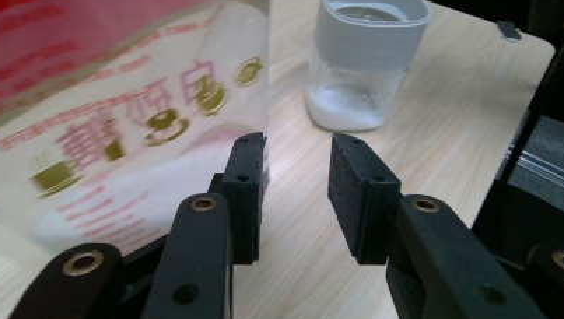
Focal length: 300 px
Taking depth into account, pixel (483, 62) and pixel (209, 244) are 42 cm apart.
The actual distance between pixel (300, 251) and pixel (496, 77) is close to 32 cm.
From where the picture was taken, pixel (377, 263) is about 9 cm away.
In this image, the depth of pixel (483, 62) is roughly 37 cm.
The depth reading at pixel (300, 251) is 21 cm.
